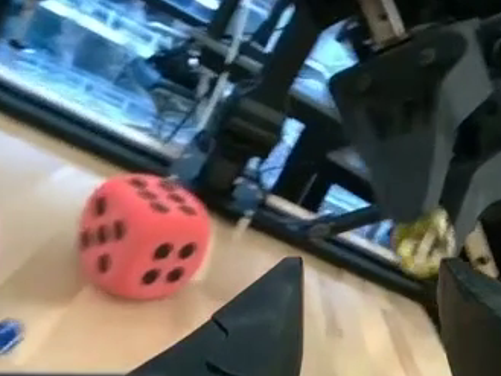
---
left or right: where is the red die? left
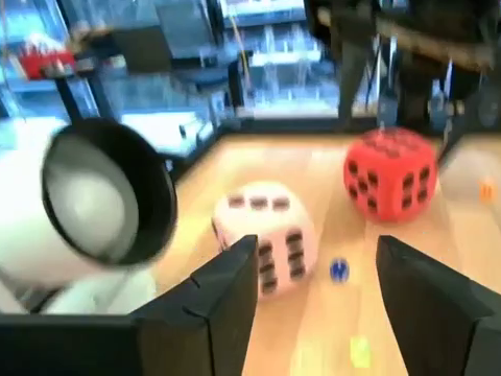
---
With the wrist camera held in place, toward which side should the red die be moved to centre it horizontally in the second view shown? left
